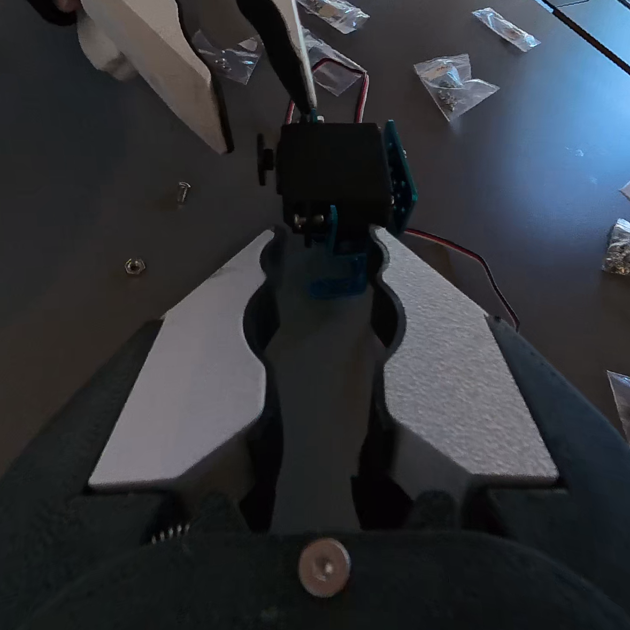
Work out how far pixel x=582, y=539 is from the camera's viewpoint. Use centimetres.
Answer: 5.9cm.
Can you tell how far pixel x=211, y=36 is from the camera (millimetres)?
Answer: 198mm.
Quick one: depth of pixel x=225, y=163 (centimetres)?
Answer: 21.5cm.
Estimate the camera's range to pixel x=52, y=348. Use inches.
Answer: 6.2in.
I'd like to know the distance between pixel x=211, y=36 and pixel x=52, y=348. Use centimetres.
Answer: 15.9cm.
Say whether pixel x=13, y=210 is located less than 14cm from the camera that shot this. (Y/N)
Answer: N.
